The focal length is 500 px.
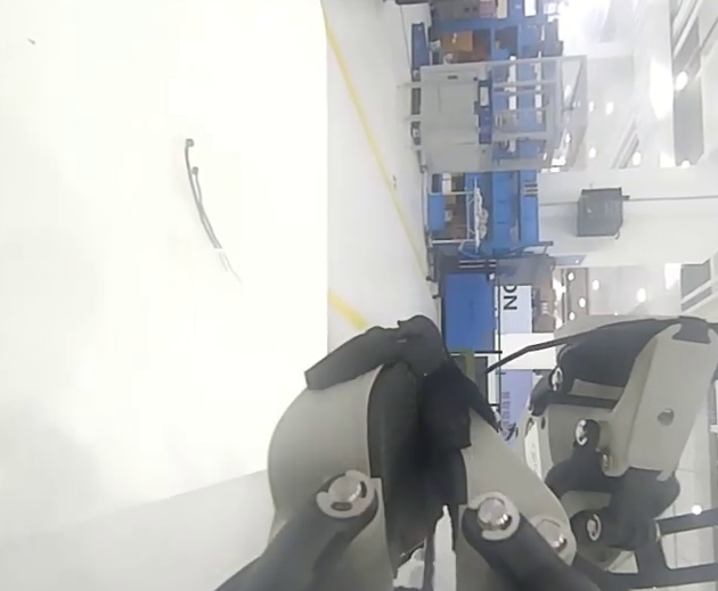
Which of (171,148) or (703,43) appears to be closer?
(171,148)

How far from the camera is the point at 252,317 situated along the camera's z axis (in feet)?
1.586

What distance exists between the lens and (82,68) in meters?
0.319

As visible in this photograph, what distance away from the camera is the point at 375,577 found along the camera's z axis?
0.285 feet

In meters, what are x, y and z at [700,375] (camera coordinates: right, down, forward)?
(0.100, 0.023, 0.133)

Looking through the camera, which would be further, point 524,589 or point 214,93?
point 214,93

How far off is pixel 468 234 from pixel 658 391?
19.953ft

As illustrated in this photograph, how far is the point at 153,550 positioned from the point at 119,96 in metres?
0.273

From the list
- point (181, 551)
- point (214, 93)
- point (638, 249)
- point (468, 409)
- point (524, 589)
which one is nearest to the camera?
point (524, 589)

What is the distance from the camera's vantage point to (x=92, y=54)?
1.077ft

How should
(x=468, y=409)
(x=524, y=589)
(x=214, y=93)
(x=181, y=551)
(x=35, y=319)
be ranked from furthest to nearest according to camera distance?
(x=214, y=93), (x=181, y=551), (x=35, y=319), (x=468, y=409), (x=524, y=589)

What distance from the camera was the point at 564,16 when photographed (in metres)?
5.829

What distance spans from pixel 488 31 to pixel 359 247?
321.8cm

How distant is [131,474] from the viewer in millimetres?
311

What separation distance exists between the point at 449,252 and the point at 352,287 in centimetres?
322.6

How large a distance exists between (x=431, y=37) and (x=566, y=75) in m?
1.450

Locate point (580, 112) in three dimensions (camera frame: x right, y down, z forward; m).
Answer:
(2.431, -1.904, 5.589)

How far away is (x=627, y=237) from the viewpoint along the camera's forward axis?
5.460m

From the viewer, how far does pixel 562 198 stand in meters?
5.708

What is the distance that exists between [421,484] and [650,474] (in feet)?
0.270

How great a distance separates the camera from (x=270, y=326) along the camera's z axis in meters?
0.522

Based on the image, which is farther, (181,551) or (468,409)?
(181,551)

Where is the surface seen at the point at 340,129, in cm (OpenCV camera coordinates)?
(-6.8, -94.0, 330.9)
